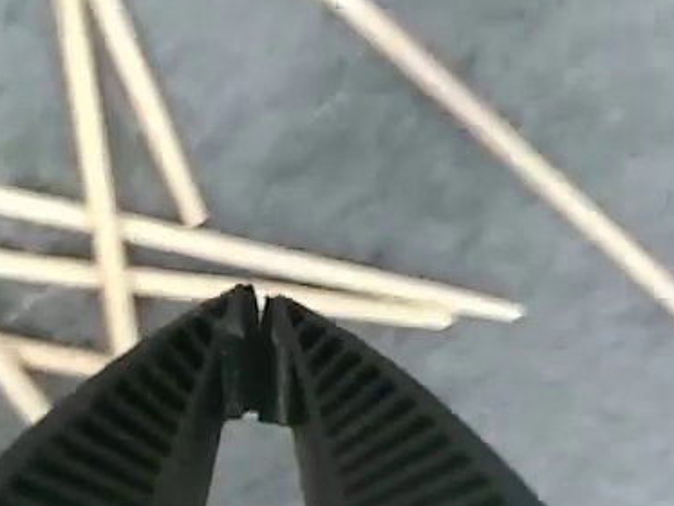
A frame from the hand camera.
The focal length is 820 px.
how far away is the spot at pixel (46, 309) from the camera in this shot
[centimetres] Roughly is fine. Format: JSON Answer: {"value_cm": 20}
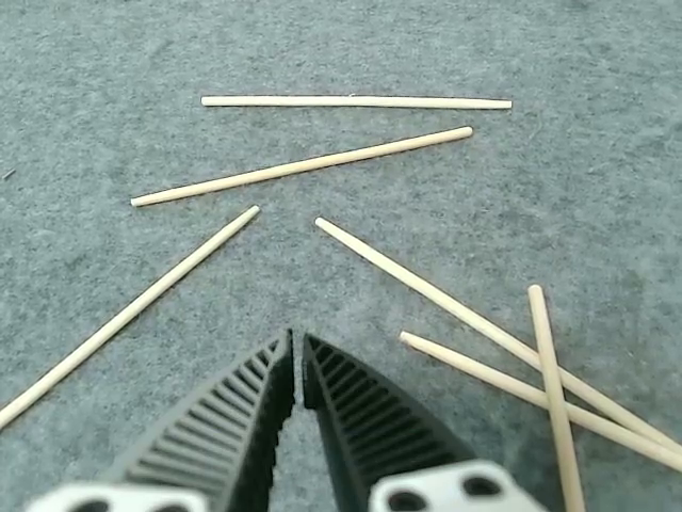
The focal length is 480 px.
how far away is the spot at pixel (551, 338) from the camera in this shot
[centimetres] Roughly is fine. Format: JSON Answer: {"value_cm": 17}
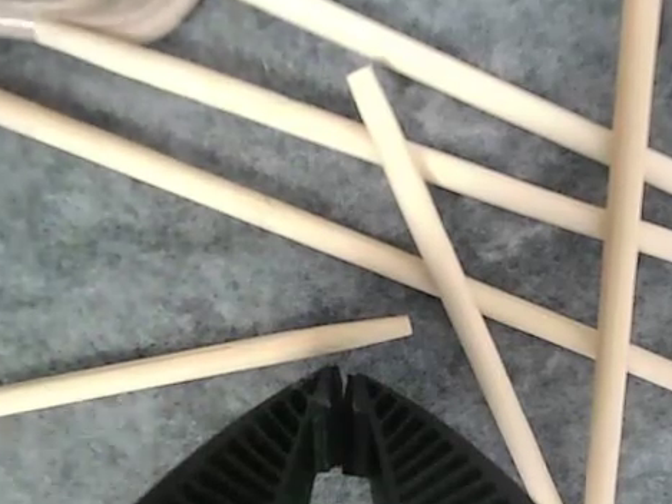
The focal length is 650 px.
how far away is the spot at pixel (576, 490) from the camera in this shot
[centimetres] Roughly is fine. Format: JSON Answer: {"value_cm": 13}
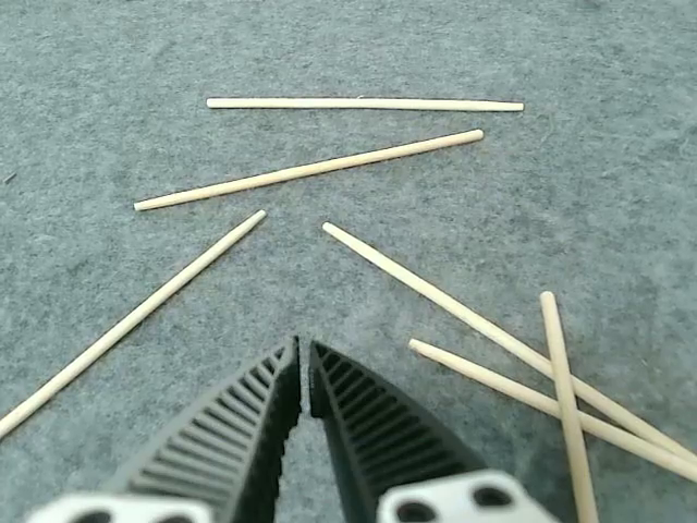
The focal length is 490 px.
how far away is the spot at pixel (650, 155) from the camera in this shot
[centimetres] Roughly is fine. Format: JSON Answer: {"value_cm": 21}
